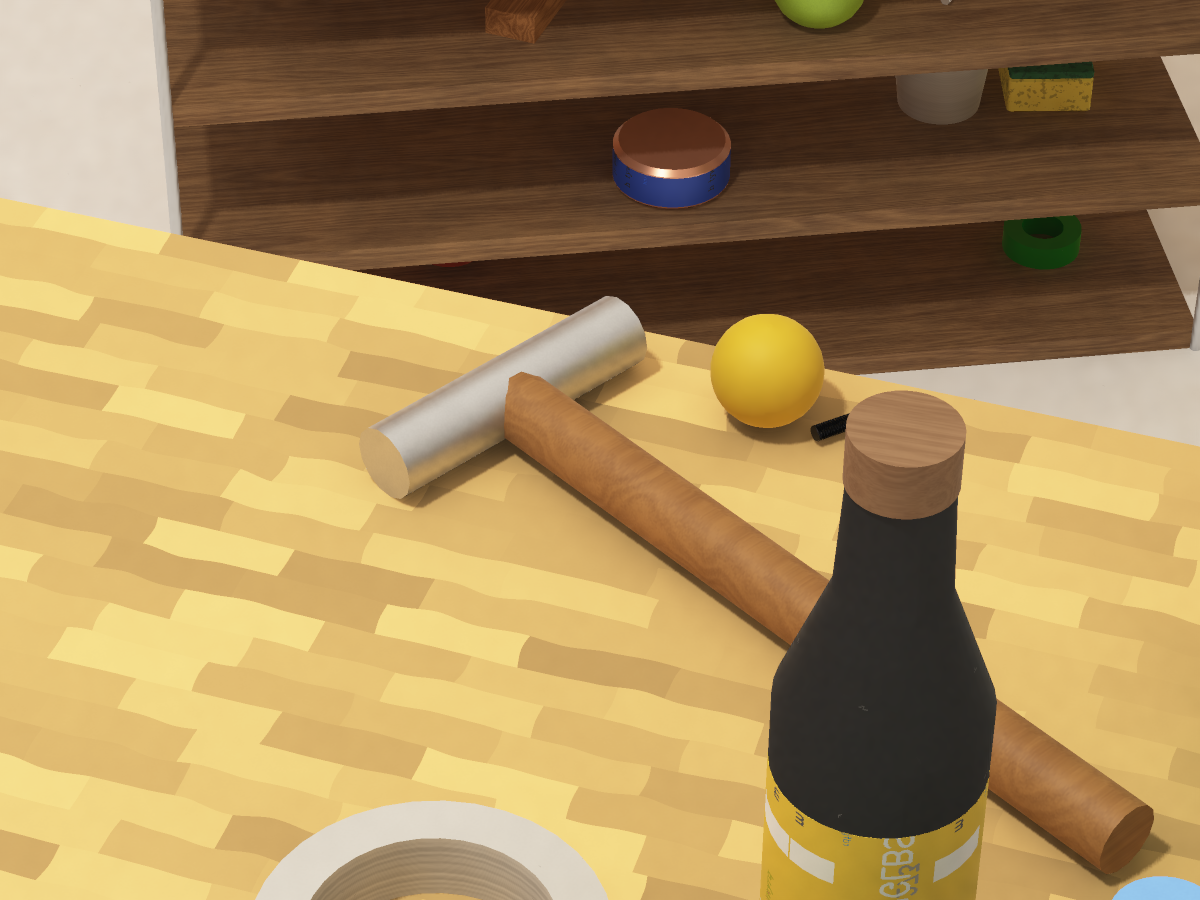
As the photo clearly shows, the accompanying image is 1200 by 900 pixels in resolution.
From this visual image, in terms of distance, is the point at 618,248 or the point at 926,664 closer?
the point at 926,664

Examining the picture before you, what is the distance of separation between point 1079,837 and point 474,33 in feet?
4.834

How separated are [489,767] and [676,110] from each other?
1499mm

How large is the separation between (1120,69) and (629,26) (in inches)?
16.68

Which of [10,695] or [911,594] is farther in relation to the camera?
[10,695]

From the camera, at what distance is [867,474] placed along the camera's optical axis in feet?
2.882

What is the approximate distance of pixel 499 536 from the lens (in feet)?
3.934

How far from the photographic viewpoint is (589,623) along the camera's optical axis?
1.167 metres

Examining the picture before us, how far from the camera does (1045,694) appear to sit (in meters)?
1.143

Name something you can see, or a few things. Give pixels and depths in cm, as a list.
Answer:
- hammer (700, 535): 116.6 cm
- ball (767, 370): 121.7 cm

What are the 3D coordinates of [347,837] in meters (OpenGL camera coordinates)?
(-0.075, -0.116, -1.059)

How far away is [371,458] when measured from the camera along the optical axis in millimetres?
1213

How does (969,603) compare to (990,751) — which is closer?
(990,751)

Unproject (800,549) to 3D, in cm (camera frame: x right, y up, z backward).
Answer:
(6.8, -3.4, -119.5)

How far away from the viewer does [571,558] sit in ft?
3.907

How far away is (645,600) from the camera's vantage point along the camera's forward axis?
46.27 inches

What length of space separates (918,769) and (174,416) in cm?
41.1

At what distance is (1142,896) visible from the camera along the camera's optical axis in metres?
0.894
